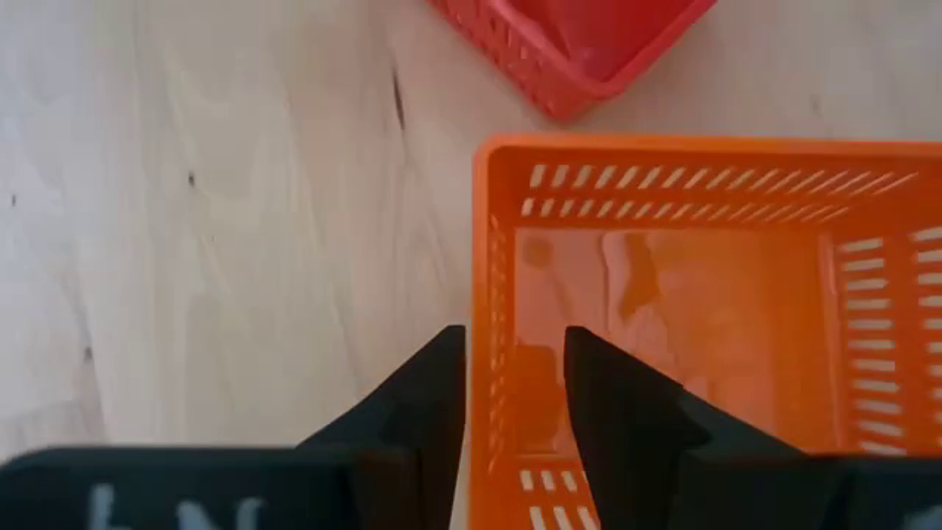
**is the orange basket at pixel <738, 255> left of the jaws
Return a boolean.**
False

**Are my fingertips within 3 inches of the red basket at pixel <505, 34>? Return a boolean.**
False

